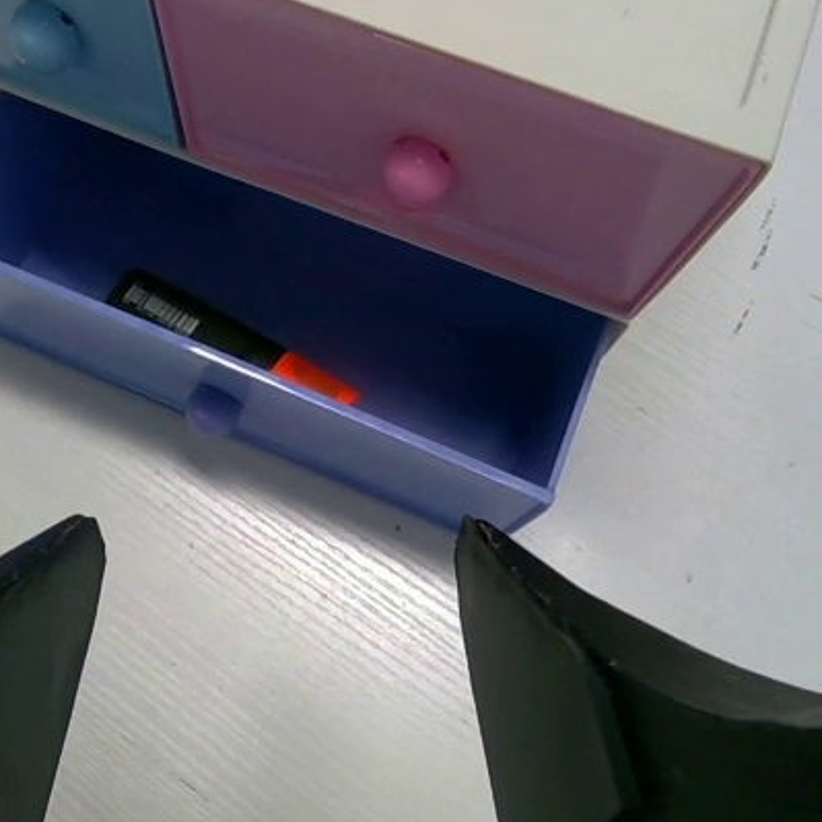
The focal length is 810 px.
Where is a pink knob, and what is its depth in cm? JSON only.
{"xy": [419, 172], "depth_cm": 21.2}
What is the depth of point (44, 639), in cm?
11.8
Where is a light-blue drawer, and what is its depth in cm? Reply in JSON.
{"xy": [52, 17], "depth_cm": 22.3}
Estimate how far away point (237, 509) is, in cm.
30.8
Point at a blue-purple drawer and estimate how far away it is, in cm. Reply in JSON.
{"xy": [468, 363], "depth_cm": 32.8}
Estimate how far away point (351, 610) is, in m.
0.298
